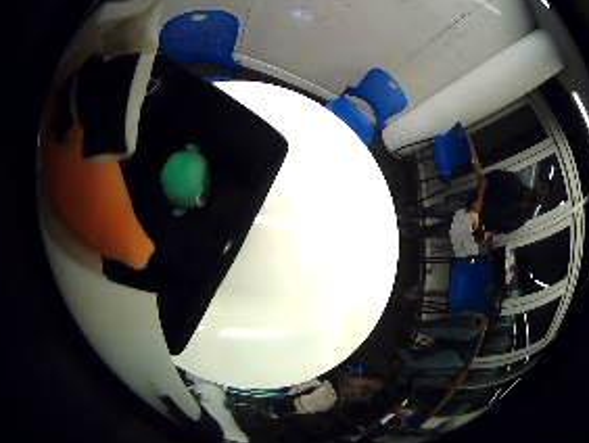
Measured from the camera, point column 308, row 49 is 907 mm away.
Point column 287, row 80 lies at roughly 1342 mm from the camera.
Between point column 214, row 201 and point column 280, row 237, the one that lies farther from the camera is point column 280, row 237.
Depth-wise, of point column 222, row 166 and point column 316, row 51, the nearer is point column 222, row 166.
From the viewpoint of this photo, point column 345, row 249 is 527 mm away.
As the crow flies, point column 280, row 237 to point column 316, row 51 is 1744 mm.
